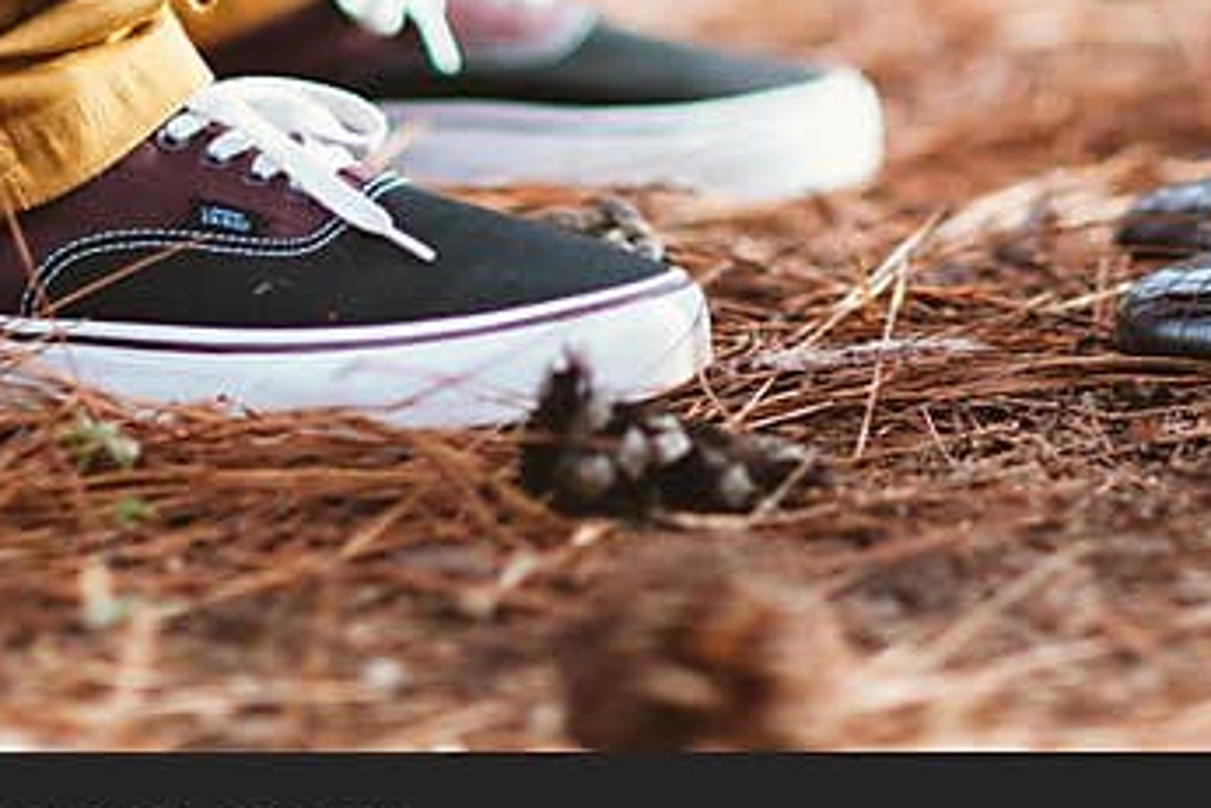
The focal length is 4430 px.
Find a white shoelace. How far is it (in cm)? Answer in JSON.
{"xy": [299, 145], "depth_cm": 132.8}
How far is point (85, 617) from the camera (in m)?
1.174
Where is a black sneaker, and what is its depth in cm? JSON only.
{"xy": [243, 285], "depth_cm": 130.6}
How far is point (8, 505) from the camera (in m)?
1.238
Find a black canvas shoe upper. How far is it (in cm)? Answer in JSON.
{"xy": [225, 246], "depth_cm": 131.1}
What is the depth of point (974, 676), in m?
1.135
